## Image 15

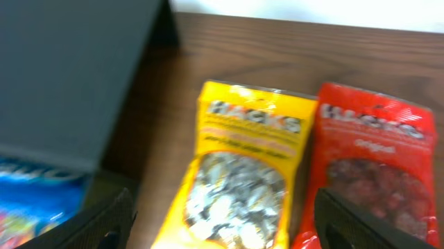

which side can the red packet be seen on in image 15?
Right
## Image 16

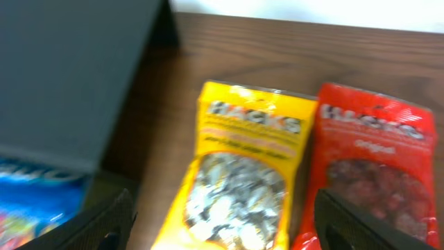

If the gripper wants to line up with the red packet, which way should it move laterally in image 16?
Right
